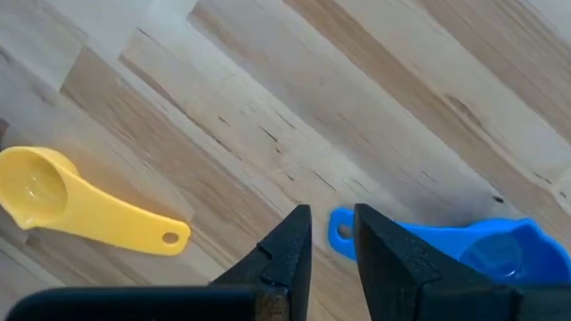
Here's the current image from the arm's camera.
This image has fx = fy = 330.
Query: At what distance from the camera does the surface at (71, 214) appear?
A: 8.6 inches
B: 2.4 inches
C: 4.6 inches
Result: A
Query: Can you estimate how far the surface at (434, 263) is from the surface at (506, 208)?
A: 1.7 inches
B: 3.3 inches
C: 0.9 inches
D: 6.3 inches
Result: D
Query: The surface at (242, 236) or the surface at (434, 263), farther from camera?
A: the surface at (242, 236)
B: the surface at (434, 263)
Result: A
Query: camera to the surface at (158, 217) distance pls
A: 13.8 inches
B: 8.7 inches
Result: B
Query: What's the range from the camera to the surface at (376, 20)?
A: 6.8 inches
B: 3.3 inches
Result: A
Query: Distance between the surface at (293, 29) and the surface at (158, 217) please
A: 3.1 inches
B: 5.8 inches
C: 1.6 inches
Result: B
